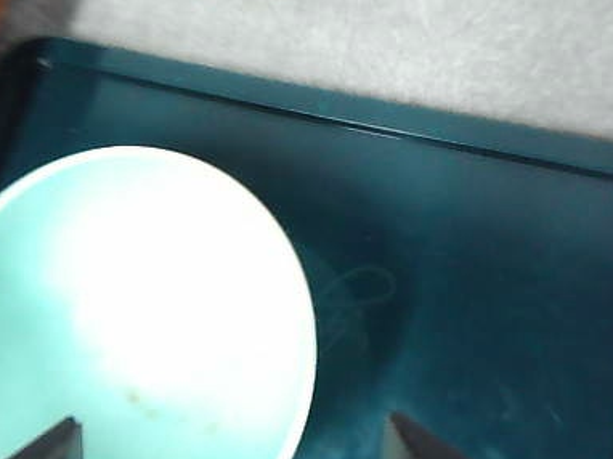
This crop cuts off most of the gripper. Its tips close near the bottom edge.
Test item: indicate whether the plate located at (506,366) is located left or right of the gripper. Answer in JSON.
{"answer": "right"}

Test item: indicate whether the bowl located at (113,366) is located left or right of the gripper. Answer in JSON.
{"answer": "left"}

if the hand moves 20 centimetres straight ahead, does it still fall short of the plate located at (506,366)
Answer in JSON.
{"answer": false}

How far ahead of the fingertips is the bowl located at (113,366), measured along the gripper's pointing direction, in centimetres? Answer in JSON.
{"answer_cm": 13}

